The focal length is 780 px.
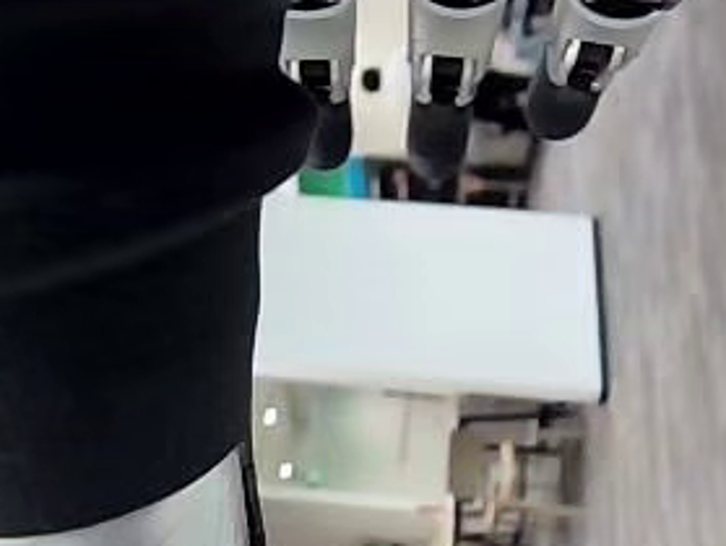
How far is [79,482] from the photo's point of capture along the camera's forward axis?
6.4cm

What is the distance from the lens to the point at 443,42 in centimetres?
15.4

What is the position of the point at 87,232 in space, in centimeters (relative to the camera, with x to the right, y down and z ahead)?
(-2.0, -0.3, 5.6)

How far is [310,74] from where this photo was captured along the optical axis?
14.4cm

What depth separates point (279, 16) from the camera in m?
0.063

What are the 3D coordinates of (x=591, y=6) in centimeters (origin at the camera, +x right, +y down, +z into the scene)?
(3.9, -4.5, 13.7)

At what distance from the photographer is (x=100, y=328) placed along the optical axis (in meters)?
0.060

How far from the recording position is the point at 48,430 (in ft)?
0.203

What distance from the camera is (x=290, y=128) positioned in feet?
0.217

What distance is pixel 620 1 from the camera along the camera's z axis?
0.429 feet

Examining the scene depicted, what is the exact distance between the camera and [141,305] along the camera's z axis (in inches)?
2.43
